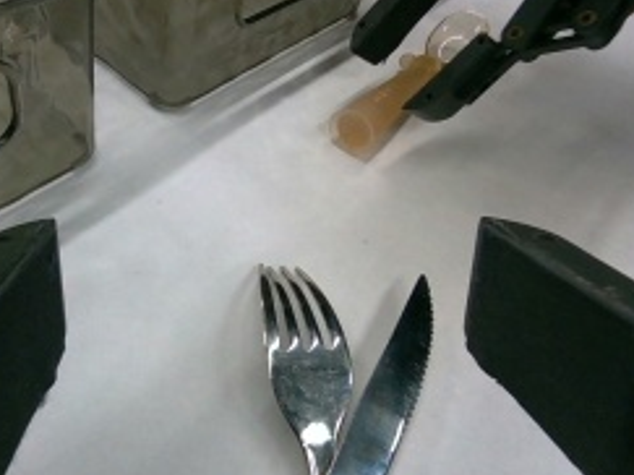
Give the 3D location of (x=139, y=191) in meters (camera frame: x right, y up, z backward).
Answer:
(-0.067, 0.017, -0.205)

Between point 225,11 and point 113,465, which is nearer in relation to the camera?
point 113,465

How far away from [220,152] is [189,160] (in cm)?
1.4

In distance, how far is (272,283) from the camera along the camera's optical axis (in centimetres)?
18.9

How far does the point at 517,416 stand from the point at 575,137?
0.16 metres

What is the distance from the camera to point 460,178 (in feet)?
0.85

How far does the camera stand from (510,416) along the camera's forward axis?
0.19 meters

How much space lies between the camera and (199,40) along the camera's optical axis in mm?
213

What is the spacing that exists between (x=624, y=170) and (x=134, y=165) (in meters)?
0.23

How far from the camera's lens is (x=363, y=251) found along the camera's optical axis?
218 mm

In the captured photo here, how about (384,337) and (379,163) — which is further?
(379,163)

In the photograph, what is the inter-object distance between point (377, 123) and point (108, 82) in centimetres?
11.8

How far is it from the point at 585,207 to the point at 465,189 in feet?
0.18

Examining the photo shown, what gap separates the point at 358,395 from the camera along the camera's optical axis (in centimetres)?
18.2

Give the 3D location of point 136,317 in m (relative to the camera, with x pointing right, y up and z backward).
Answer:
(-0.057, -0.025, -0.175)

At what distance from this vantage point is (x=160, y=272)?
187 mm

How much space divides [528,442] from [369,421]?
0.06 metres

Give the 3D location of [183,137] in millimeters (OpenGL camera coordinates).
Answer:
(-55, 42, -228)

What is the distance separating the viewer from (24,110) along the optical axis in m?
0.16

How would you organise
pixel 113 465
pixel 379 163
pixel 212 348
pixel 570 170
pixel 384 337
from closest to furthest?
pixel 113 465 → pixel 212 348 → pixel 384 337 → pixel 379 163 → pixel 570 170

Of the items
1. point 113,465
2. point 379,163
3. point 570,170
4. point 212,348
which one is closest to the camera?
point 113,465

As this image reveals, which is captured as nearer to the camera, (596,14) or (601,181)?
(596,14)

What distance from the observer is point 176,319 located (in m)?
0.18
